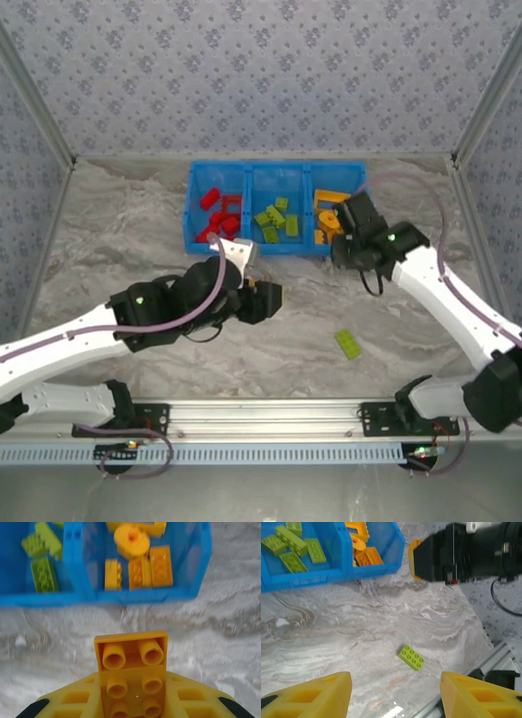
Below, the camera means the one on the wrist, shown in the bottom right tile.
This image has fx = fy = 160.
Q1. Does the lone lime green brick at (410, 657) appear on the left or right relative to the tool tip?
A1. right

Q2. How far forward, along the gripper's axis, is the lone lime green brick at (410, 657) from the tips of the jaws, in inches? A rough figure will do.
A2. 9 in

